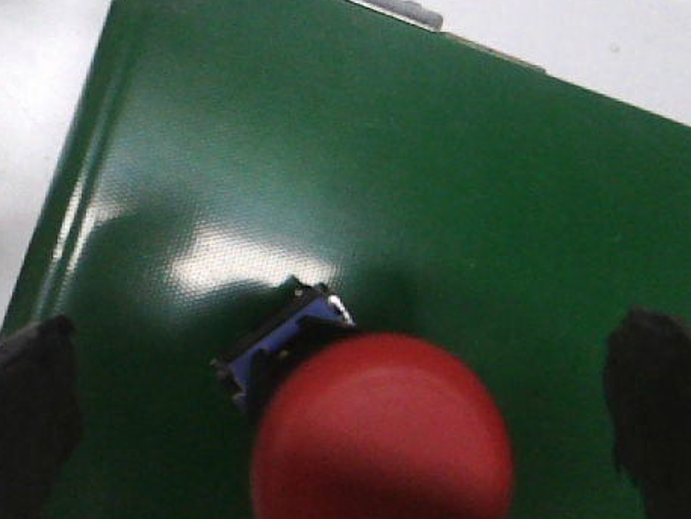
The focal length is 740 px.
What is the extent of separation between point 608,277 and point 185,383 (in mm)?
114

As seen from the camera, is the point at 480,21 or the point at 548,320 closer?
the point at 548,320

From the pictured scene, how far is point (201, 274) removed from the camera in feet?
0.573

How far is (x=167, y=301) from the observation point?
17.3 centimetres

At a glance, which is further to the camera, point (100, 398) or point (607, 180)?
point (607, 180)

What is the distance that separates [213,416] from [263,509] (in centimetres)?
6.7

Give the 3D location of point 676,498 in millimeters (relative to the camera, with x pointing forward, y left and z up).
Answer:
(89, -38, -27)

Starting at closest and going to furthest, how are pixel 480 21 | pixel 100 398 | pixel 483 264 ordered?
pixel 100 398
pixel 483 264
pixel 480 21

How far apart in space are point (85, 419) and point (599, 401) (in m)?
0.130

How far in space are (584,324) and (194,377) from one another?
0.103 meters

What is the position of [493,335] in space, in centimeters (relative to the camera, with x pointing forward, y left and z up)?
(19.4, -3.8, -1.9)

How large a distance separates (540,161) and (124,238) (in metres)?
0.108

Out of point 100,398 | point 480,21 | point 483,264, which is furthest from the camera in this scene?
point 480,21

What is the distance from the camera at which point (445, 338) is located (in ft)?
0.626

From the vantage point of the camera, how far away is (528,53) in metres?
0.271

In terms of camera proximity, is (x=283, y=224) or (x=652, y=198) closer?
(x=283, y=224)

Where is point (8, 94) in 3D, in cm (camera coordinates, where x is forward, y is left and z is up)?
(22.7, 10.4, 5.1)

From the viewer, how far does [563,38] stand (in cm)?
27.5

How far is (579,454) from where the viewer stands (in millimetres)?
201

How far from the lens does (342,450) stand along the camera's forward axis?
0.112m

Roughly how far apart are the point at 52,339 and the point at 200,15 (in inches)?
4.05

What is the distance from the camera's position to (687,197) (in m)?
0.208

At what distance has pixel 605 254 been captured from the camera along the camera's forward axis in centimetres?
20.2
